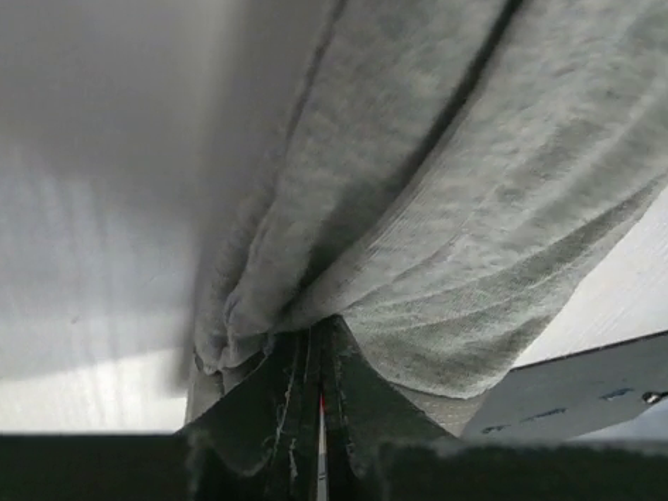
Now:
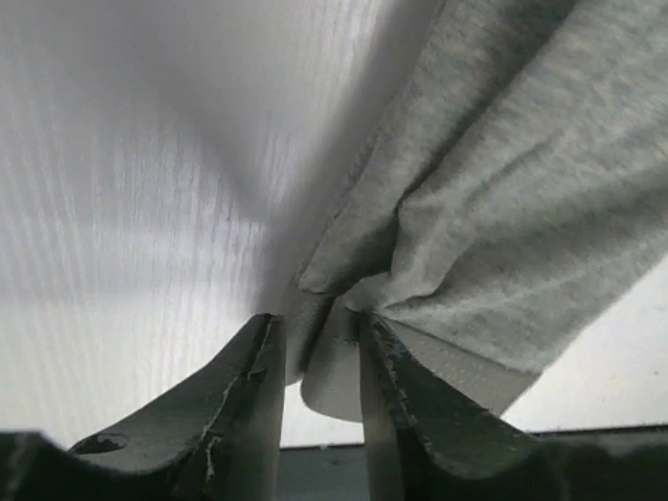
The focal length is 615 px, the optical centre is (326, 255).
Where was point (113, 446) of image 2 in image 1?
on the gripper
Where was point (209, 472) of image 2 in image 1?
on the gripper
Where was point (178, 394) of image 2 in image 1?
on the gripper
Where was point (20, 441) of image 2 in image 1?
on the gripper
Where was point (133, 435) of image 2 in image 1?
on the gripper
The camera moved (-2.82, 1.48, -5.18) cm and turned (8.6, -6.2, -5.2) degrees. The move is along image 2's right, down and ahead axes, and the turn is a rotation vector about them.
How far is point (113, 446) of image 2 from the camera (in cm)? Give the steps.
Same point in image 1: it moves with the camera, so can't triangulate
Estimated depth ≈ 7.0 cm
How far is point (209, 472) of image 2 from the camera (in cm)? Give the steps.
Same point in image 1: it moves with the camera, so can't triangulate
Estimated depth ≈ 6.2 cm
